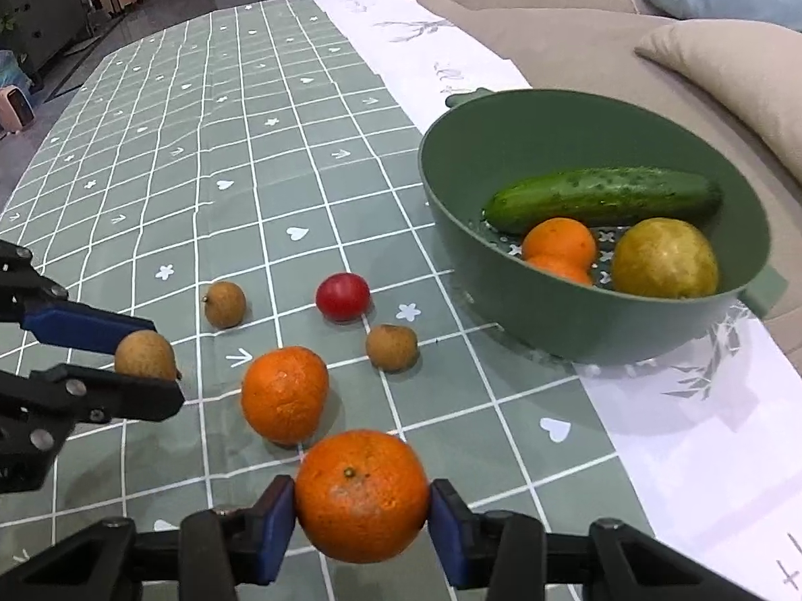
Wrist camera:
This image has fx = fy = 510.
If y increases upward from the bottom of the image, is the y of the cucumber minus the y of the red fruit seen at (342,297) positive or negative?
positive
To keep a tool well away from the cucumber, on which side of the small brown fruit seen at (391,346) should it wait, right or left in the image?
left
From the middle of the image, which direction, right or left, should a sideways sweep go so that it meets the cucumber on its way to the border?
right
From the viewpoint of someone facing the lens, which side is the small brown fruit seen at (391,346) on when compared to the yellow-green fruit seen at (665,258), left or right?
right
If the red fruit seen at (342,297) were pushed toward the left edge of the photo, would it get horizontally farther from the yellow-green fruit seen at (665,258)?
yes
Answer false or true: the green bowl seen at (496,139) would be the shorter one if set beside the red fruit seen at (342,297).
false
